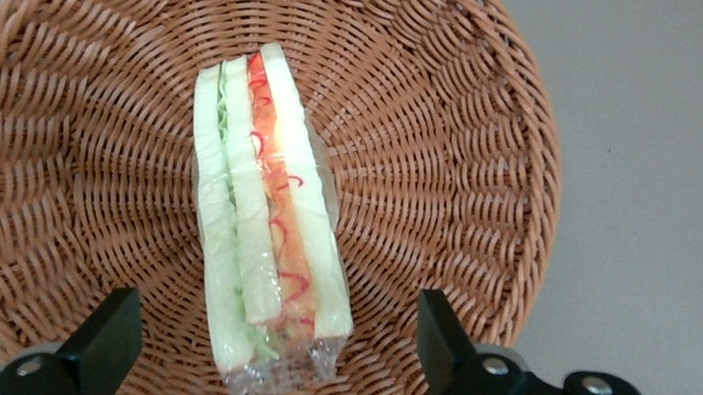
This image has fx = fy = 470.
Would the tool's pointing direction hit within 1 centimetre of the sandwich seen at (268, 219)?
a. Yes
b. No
b
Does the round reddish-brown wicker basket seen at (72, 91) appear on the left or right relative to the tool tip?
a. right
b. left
b
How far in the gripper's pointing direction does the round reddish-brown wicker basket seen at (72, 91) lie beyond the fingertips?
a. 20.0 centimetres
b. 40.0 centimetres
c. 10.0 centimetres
c
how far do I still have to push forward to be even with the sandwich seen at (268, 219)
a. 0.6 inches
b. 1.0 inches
a
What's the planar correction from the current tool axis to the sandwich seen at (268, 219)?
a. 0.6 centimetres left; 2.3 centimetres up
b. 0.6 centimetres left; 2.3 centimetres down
a
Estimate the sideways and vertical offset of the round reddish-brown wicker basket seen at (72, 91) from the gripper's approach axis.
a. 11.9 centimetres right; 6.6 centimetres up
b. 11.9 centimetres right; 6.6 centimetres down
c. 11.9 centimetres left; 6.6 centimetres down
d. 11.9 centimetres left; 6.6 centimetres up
d
